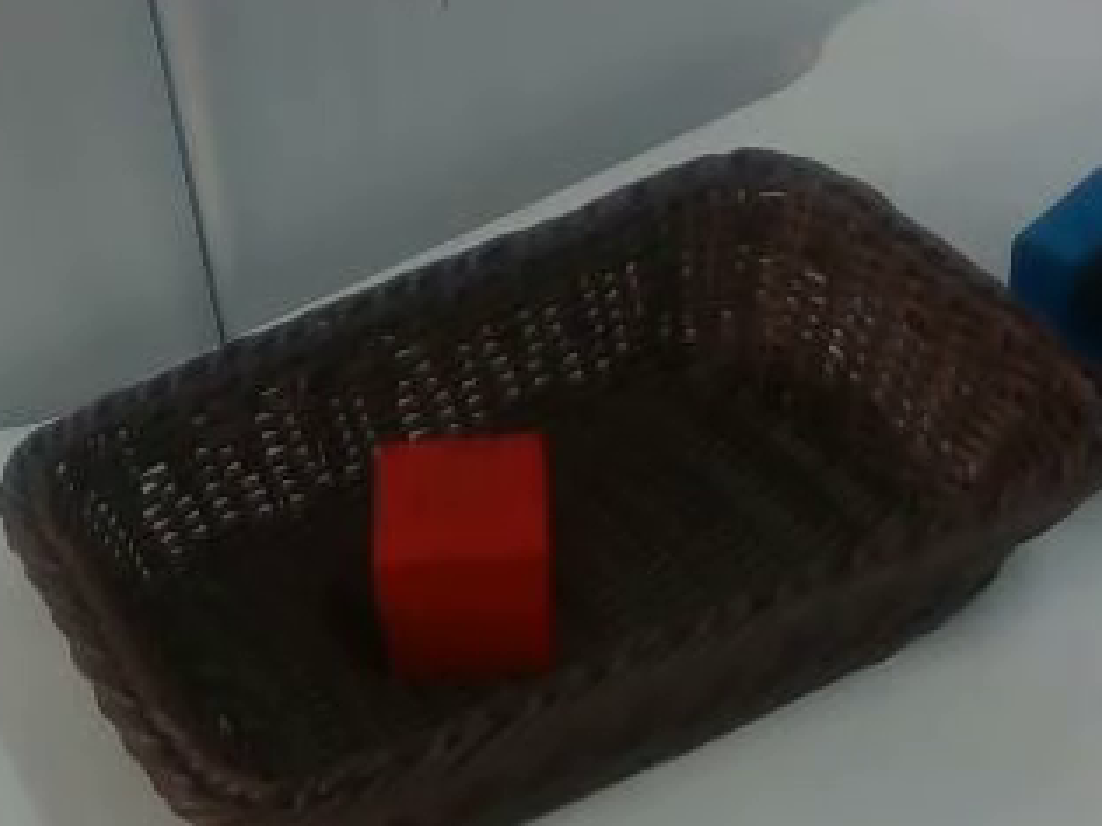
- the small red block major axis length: 7 centimeters
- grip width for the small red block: 5 centimeters
